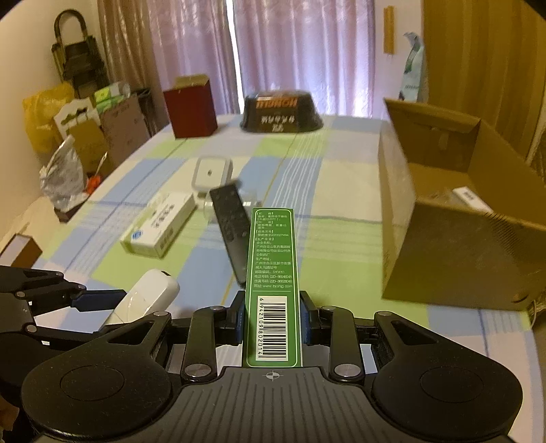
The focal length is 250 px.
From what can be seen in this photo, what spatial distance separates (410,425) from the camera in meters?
0.035

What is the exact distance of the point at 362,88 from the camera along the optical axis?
1229 millimetres

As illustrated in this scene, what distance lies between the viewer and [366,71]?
1148 millimetres

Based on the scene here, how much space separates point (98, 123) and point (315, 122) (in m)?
1.016

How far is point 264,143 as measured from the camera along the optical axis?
54.1cm

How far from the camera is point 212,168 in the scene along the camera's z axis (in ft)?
1.307

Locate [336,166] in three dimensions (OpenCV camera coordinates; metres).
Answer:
(0.120, -0.130, 0.451)

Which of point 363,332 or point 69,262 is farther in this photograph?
point 69,262

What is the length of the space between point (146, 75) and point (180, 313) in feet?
6.155

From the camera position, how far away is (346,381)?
0.180 feet

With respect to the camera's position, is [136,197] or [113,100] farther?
[113,100]

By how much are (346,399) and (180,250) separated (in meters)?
0.316

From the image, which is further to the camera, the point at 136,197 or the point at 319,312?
the point at 136,197

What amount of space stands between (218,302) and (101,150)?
1177mm

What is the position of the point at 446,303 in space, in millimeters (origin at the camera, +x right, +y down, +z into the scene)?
(189, 73, 224)

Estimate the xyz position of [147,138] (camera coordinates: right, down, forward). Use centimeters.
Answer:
(-77.5, -60.9, 137.2)

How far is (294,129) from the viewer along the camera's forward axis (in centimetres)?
56.9

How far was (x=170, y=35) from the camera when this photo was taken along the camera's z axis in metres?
1.148

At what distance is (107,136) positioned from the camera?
0.977 meters

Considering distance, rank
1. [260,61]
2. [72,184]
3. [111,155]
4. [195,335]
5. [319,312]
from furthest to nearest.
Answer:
[260,61], [111,155], [72,184], [319,312], [195,335]

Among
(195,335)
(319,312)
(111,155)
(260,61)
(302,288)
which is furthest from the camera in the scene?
(260,61)

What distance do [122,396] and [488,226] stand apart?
0.236m

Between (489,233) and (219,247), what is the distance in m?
0.301
